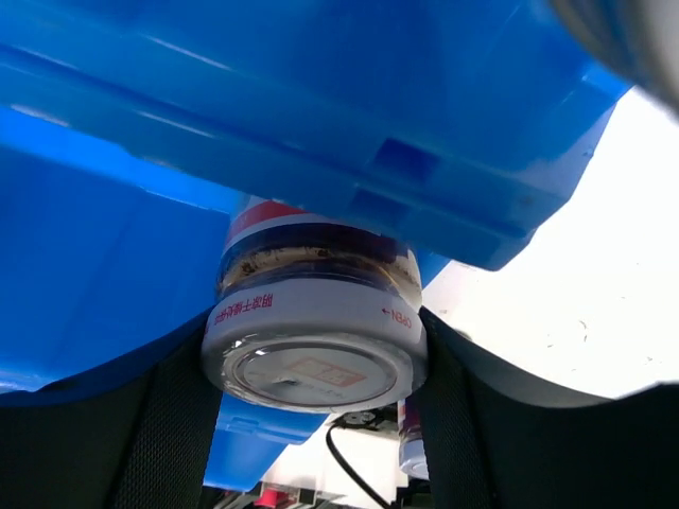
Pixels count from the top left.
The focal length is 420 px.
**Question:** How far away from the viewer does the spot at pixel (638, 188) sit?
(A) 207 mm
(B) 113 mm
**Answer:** A

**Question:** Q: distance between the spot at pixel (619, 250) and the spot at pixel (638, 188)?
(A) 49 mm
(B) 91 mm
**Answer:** A

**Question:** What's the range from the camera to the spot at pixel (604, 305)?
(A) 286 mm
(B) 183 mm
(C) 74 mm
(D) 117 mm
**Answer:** A

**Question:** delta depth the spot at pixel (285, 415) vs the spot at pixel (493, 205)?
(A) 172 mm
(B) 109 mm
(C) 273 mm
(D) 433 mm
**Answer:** B

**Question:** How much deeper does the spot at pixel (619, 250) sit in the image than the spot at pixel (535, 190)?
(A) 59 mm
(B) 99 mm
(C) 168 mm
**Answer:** C

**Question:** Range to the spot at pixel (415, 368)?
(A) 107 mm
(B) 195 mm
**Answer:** A

